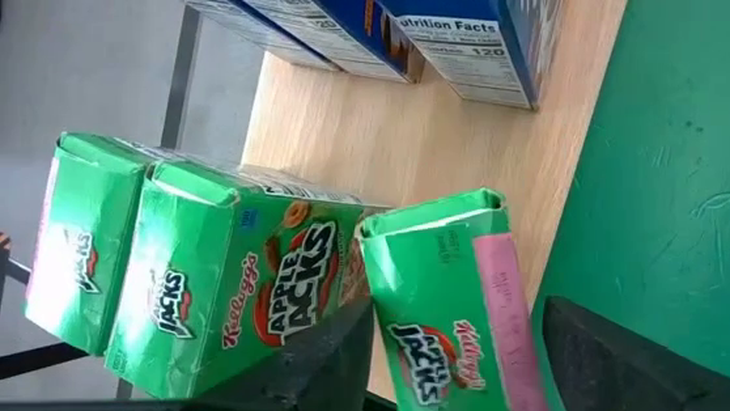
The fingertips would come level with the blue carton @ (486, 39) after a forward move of 47 millimetres.
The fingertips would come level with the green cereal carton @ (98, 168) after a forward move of 42 millimetres.
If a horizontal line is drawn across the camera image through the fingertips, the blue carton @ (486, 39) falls above it.
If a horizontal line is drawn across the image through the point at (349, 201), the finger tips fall below it.
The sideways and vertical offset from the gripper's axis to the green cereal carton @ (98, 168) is 117 millimetres left and 30 millimetres up.
